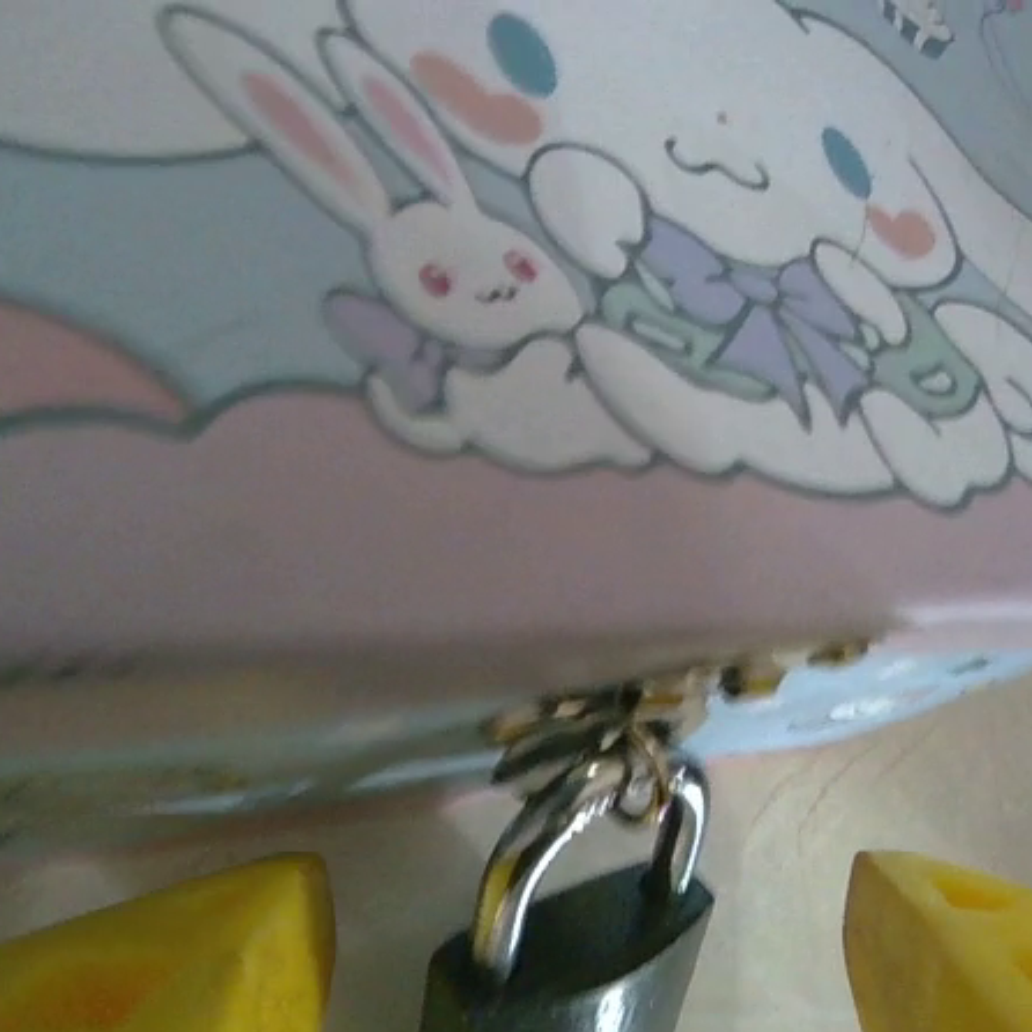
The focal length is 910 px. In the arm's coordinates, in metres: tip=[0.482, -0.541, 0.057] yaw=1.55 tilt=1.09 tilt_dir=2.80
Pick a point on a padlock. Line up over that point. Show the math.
Padlock: at (551, 1012)
Going straight down, the gripper lands at: (589, 901)
Gap right in the image ≈ -0.006 m
Gap up in the image ≈ -0.011 m
Image right, in the arm's axes = (cos(yaw), sin(yaw)) = (cos(1.55), sin(1.55)) = (0.021, 1.000)
Image up, in the arm's axes = (-sin(yaw), cos(yaw)) = (-1.000, 0.021)
Move = gap right × image right + gap up × image up = -0.006 × (0.021, 1.000) + (-0.011) × (-1.000, 0.021) = (0.011, -0.006) m
New position = tip + move = (0.482, -0.541) + (0.011, -0.006) = (0.493, -0.547) m
Length of the move = √(0.011² + (-0.006)²) = 0.013 m
Lined up already (within 0.02 m)? 0.013 < 0.02, so yes
